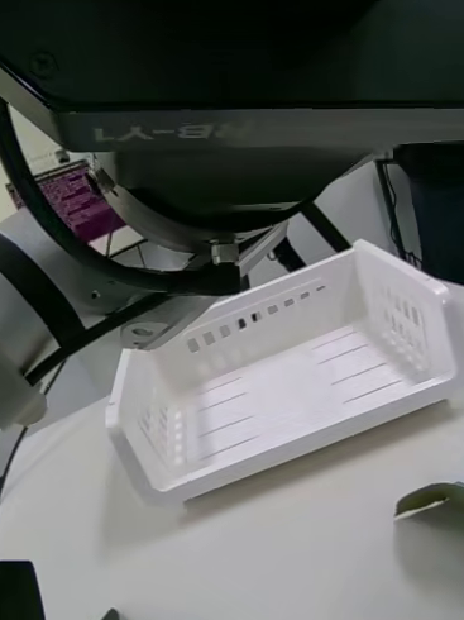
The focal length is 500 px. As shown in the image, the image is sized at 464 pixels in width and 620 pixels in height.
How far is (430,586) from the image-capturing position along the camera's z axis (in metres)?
0.342

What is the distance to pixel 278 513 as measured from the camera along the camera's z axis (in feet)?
1.510

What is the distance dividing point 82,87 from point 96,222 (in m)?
1.842

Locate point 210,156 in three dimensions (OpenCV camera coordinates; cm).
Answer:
(-0.5, -3.7, 12.3)

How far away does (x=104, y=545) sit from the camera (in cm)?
50.8

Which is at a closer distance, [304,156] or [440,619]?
[304,156]

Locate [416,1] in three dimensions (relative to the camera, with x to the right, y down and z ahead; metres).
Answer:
(0.034, -0.057, 0.092)

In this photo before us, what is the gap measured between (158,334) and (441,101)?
0.163 metres

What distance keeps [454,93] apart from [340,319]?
643 mm

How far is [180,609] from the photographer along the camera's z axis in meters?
0.403

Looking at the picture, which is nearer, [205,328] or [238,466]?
[238,466]

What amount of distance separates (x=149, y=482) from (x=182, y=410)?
19.7 centimetres

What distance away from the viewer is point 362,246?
675mm

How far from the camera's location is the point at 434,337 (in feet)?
1.678

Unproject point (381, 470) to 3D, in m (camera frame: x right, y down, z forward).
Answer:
(0.142, 0.152, 0.462)

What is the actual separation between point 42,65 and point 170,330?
0.159 meters

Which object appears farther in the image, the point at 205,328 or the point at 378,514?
the point at 205,328

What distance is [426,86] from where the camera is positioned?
9.5 centimetres

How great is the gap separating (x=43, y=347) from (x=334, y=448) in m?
0.382

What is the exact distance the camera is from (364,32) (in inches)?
3.56

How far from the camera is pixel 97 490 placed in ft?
1.985

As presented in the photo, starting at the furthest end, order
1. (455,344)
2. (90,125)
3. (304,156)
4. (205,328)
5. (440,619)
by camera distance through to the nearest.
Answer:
(205,328), (455,344), (440,619), (304,156), (90,125)

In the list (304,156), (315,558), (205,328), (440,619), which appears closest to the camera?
(304,156)
